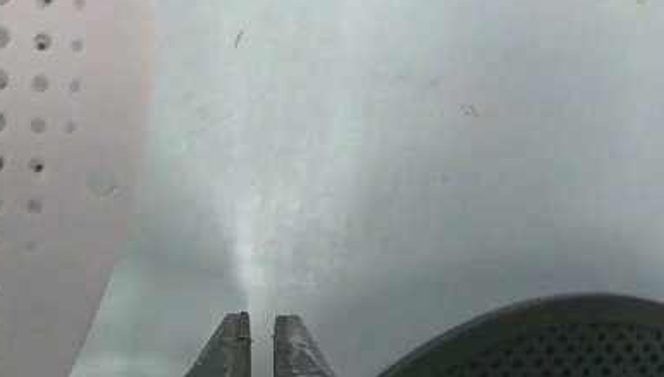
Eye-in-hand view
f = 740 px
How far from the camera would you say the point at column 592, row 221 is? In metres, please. 0.199 metres
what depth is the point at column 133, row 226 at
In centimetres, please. 15.2 centimetres
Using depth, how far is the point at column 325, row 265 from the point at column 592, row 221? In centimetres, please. 7.5 centimetres
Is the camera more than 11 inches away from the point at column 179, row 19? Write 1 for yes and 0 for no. 0
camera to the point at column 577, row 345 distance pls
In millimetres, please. 185 millimetres
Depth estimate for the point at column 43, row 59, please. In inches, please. 3.2 inches
